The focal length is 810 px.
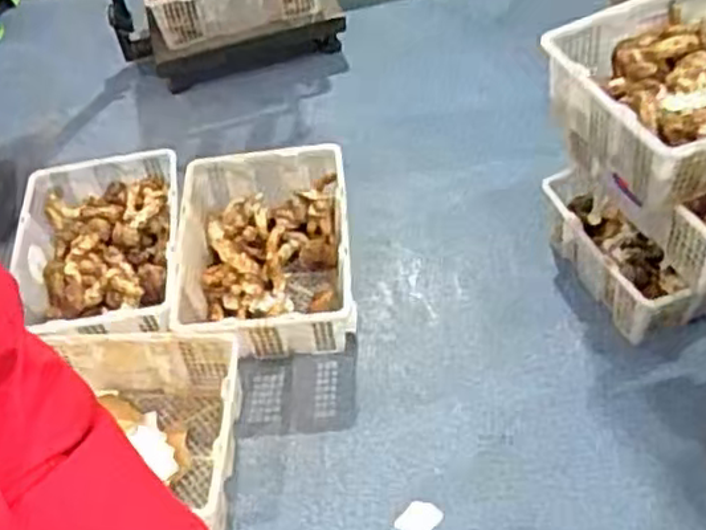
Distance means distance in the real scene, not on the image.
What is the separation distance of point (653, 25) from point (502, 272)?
0.537 metres

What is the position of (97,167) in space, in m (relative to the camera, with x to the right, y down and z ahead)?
(-0.599, -0.228, 1.852)

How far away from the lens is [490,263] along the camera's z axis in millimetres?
1717

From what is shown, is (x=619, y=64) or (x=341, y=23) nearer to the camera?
(x=619, y=64)

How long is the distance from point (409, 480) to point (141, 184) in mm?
898

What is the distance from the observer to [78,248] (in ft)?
5.766

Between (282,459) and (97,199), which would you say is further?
(97,199)

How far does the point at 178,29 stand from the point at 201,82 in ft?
0.626

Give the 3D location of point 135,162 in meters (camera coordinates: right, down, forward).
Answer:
(-0.504, -0.238, 1.841)

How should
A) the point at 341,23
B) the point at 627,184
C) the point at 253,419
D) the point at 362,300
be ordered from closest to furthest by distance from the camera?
the point at 627,184
the point at 253,419
the point at 362,300
the point at 341,23

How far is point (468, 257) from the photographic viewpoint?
68.05 inches

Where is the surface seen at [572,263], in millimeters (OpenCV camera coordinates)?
(433, -4, 1672)

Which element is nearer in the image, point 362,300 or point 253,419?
point 253,419

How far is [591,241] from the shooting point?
1596mm

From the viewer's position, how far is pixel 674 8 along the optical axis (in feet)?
4.762

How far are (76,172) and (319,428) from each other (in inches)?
33.71

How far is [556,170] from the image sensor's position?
161.9 cm

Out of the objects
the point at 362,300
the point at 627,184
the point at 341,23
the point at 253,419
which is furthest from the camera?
the point at 341,23

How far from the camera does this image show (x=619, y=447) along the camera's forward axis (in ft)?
4.743

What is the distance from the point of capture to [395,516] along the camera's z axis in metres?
1.395

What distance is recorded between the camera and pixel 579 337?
1582 millimetres

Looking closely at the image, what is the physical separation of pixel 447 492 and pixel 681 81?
77.9 centimetres

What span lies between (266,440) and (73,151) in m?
1.136
